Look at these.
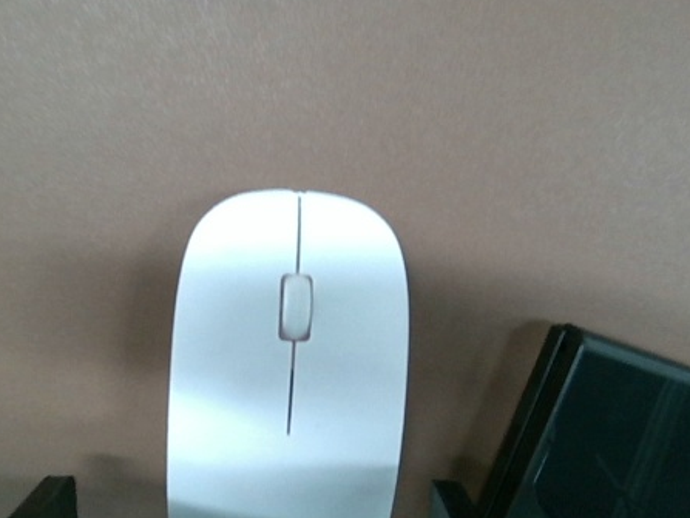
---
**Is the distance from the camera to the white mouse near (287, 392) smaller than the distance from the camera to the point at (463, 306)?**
Yes

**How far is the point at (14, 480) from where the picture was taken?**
Around 16.1 centimeters

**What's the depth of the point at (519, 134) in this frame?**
Around 16.6 centimeters

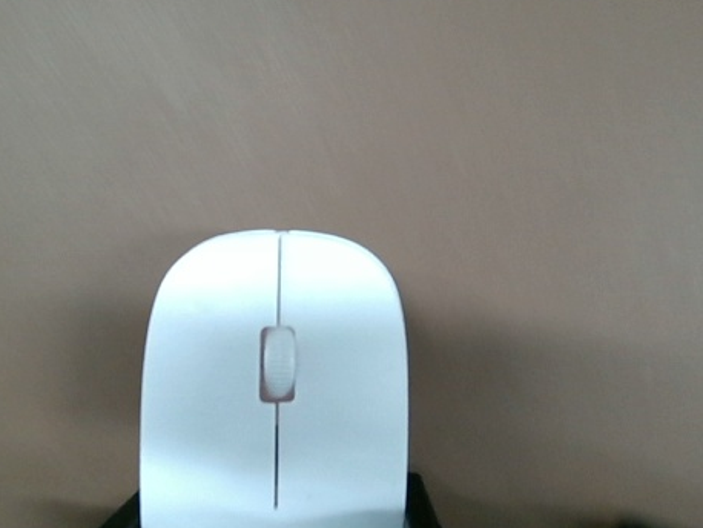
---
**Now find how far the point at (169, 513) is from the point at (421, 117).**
Around 11.3 centimeters

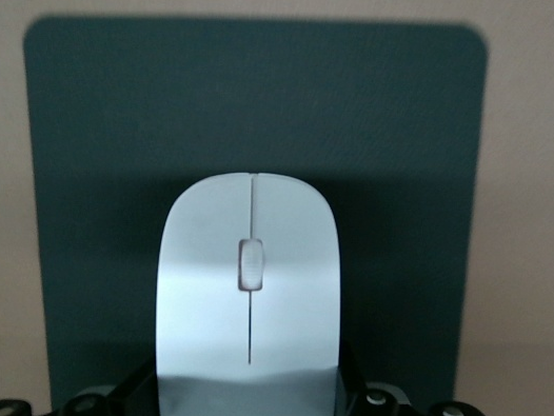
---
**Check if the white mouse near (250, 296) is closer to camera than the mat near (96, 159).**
Yes

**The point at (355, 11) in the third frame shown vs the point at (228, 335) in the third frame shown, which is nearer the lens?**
The point at (228, 335) in the third frame shown

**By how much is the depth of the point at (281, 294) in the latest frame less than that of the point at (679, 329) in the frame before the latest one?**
5.0 centimeters

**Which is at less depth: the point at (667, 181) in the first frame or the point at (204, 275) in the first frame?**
The point at (204, 275) in the first frame

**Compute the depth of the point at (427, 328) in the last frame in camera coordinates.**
Around 16.0 centimeters

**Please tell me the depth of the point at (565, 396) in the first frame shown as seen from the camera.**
Around 15.6 centimeters

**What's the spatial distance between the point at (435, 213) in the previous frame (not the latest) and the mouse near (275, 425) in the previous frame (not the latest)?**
Around 7.1 centimeters

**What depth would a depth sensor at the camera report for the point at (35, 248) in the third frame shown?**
Around 15.4 centimeters

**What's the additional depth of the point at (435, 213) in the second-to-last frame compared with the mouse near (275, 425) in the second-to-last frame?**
Around 3.8 centimeters

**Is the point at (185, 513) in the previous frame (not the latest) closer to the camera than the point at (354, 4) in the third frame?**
Yes

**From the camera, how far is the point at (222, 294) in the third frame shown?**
Around 12.2 centimeters

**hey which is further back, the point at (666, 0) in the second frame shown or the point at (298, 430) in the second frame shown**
The point at (666, 0) in the second frame shown

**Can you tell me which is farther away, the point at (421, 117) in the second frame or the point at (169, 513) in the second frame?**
The point at (421, 117) in the second frame

